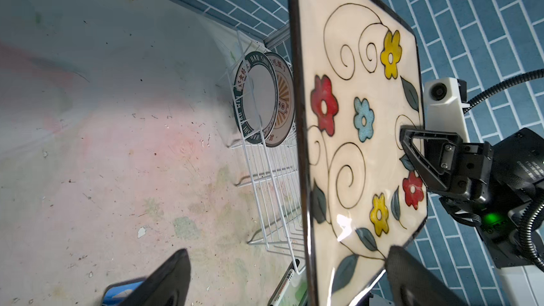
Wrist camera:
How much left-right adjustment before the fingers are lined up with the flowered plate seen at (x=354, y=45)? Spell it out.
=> five centimetres to the right
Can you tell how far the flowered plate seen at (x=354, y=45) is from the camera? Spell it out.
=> fifteen centimetres
